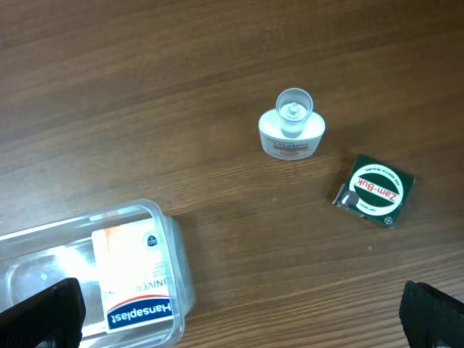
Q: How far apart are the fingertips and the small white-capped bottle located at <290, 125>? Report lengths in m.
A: 0.212m
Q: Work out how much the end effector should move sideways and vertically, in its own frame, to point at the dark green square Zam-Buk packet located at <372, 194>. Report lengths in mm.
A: Right 130mm, then down 98mm
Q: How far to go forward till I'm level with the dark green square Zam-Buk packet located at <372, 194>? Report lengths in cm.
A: 24.6cm
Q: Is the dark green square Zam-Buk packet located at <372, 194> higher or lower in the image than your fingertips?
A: Higher
